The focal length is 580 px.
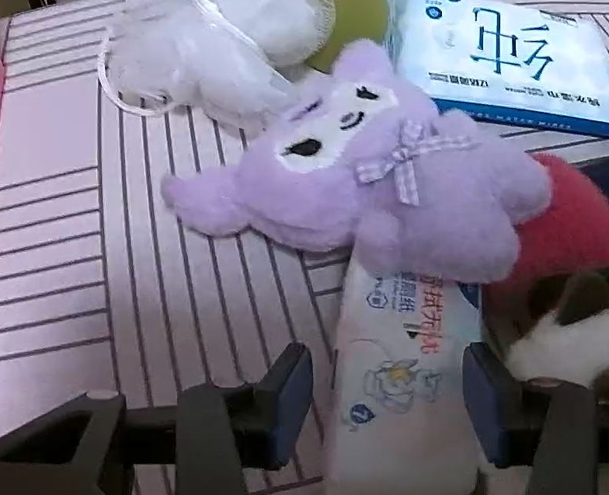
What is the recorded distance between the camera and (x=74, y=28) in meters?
0.275

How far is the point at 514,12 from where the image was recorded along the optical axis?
255mm

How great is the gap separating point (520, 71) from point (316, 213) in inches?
5.21

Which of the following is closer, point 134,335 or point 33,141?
point 134,335

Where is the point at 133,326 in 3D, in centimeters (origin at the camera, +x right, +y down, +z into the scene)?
(-5.9, 2.7, 19.2)

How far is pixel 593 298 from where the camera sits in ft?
0.448

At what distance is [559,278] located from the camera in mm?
158

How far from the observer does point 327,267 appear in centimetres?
20.5

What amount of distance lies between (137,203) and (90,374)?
0.069 m

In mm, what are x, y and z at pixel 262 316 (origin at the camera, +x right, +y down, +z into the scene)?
(-15, 23, 195)

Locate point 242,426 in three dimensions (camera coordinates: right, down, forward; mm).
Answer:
(-12, 34, 106)

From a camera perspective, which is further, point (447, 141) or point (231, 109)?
point (231, 109)

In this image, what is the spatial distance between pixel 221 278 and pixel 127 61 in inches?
3.85

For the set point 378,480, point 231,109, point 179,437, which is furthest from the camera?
point 231,109

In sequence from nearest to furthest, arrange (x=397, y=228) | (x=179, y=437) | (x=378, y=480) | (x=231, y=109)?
(x=179, y=437) < (x=378, y=480) < (x=397, y=228) < (x=231, y=109)

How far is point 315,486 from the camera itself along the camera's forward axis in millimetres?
166

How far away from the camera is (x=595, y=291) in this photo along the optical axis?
0.138m

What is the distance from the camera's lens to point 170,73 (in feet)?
0.705

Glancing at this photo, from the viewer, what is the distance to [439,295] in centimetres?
17.4

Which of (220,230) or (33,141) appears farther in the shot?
(33,141)

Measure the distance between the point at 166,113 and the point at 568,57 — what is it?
0.622ft

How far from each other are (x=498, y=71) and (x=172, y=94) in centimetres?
14.1

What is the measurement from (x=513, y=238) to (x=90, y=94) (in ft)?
0.640
